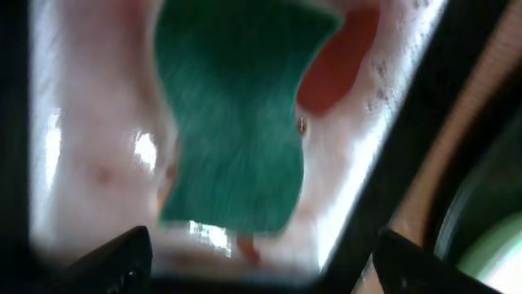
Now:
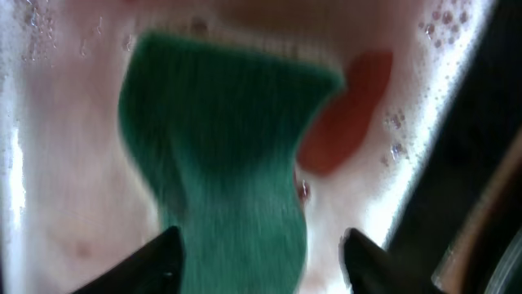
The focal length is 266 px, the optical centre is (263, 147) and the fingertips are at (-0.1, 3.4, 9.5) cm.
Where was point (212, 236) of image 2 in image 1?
[227, 155]
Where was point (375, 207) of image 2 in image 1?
[359, 145]
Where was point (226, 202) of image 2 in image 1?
[240, 125]
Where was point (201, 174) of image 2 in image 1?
[222, 97]
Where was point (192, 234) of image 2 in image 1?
[209, 152]
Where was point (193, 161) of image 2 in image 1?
[216, 85]
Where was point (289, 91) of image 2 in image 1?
[298, 31]
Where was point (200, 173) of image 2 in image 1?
[221, 96]
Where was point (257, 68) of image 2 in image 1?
[273, 9]
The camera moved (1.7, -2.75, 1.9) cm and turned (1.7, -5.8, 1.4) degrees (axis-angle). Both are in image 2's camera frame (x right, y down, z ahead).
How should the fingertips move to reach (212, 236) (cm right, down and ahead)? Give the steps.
Match in image 1: (227, 155)
Lens distortion: small
Without the rotation = (227, 155) rotated by (-1.7, 5.8, -1.4) degrees = (254, 163)
Parallax in y = 163 - 236 = -73 px
Pixels from centre = 163 - 147 = 16 px
Depth = (focal length * move down - pixels from centre * move ahead) / parallax = (266 * (-2.75) - 16 * 1.9) / (-73) = (-731.5 - 30.4) / (-73) = -761.9 / (-73) = 10.4 cm
Right of the camera = (x - centre x) * depth / focal length = (212 - 263) * 10.4 / 266 = -2.0 cm
Down from the camera = (y - centre y) * depth / focal length = (236 - 147) * 10.4 / 266 = 3.5 cm
From the fingertips = (right, down, depth) - fingertips = (-2.0, 3.5, 10.4) - (-0.1, 3.4, 9.5) = (-1.9, 0.1, 0.9) cm
Between the fingers? maybe
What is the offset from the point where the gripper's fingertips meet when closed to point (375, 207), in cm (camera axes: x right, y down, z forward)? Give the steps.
Match in image 1: (359, 145)
Lens distortion: small
Without the rotation = (359, 145) rotated by (-1.7, 5.8, -1.4) degrees = (391, 150)
Parallax in y = 150 - 207 = -57 px
Pixels from centre = 150 - 147 = 3 px
Depth = (focal length * move down - pixels from centre * move ahead) / parallax = (266 * (-2.75) - 3 * 1.9) / (-57) = (-731.5 - 5.7) / (-57) = -737.2 / (-57) = 12.9 cm
Right of the camera = (x - centre x) * depth / focal length = (375 - 263) * 12.9 / 266 = 5.4 cm
Down from the camera = (y - centre y) * depth / focal length = (207 - 147) * 12.9 / 266 = 2.9 cm
From the fingertips = (right, down, depth) - fingertips = (5.4, 2.9, 12.9) - (-0.1, 3.4, 9.5) = (5.5, -0.5, 3.4) cm
Between the fingers? no
